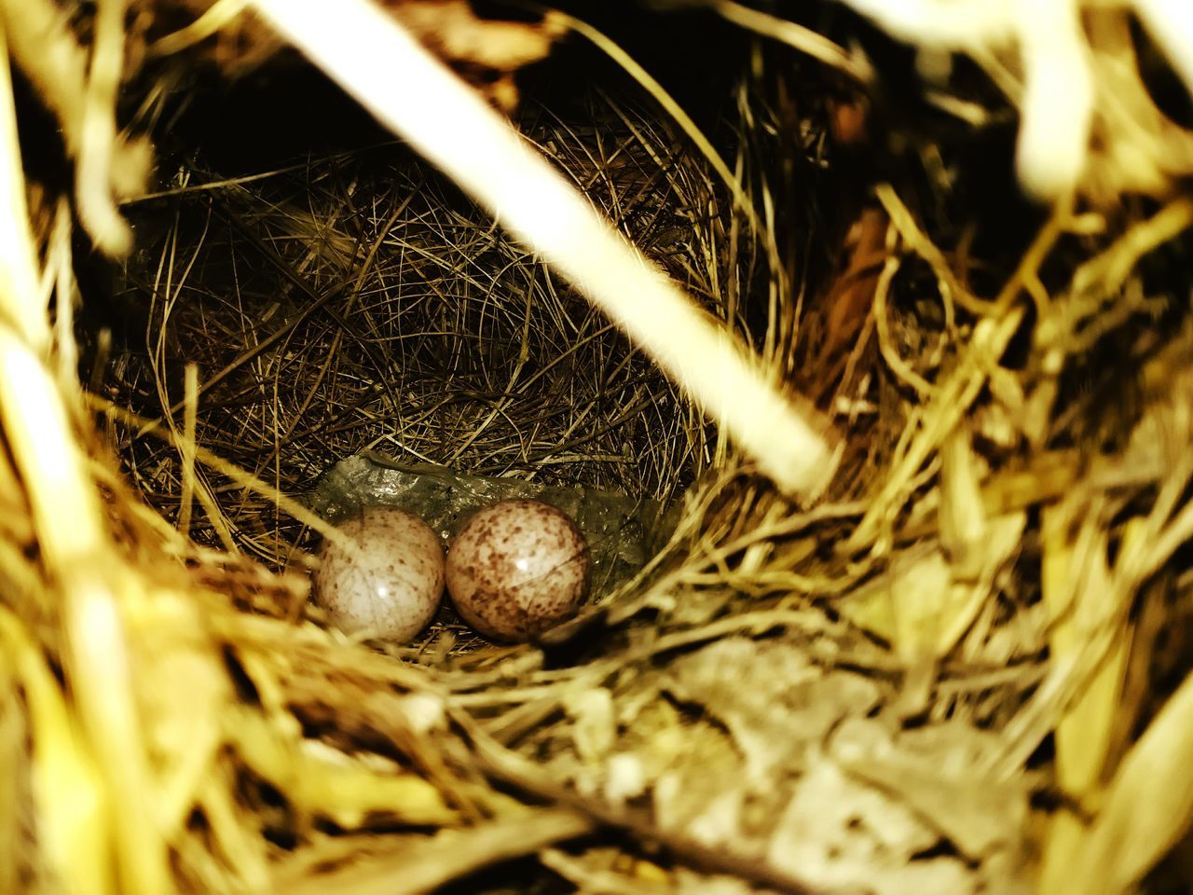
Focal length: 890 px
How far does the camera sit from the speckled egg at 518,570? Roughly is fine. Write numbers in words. Eight centimetres.
